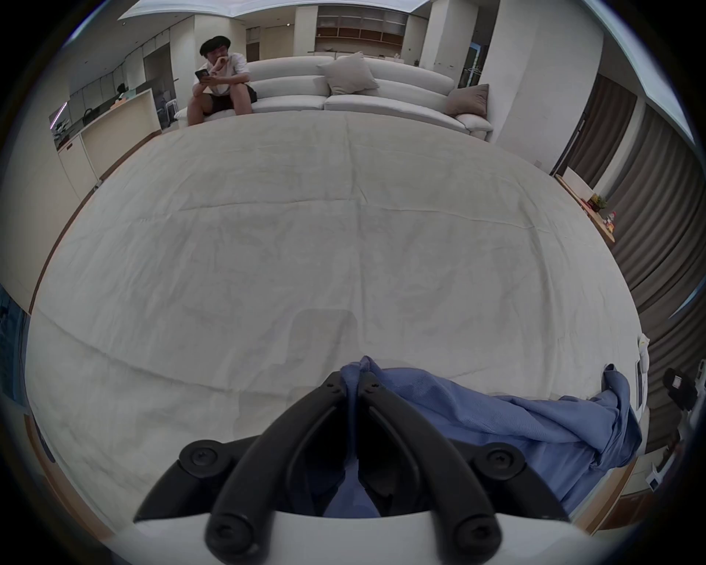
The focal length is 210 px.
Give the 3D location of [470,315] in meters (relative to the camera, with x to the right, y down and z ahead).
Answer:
(0.118, 0.033, 0.189)

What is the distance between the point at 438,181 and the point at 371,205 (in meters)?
0.16

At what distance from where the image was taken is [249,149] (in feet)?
1.10

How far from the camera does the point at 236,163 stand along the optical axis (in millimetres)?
303

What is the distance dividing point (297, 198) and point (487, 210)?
0.31 meters

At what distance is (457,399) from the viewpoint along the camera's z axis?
0.445 ft

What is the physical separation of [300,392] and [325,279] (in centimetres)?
10.2

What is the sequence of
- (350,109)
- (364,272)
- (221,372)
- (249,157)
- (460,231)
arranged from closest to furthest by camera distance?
(221,372) → (364,272) → (460,231) → (249,157) → (350,109)

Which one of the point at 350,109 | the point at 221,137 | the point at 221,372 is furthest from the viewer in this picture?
the point at 350,109

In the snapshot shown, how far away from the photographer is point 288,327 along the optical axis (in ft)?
0.54

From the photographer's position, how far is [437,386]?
14.0 cm

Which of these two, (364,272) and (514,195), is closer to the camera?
(364,272)

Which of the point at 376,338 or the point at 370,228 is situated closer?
the point at 376,338

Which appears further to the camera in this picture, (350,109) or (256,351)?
(350,109)

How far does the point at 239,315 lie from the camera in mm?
164

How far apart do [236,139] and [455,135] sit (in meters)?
0.70

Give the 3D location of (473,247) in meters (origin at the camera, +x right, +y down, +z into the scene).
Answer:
(0.157, -0.047, 0.241)

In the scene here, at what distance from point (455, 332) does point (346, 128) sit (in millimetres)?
514

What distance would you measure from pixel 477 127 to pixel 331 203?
1.76 m

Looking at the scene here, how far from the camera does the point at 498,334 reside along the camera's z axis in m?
0.18

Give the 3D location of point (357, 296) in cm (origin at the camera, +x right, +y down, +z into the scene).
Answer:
(0.4, 1.2, 18.7)

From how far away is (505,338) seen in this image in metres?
0.18

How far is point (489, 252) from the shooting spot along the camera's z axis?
0.791ft
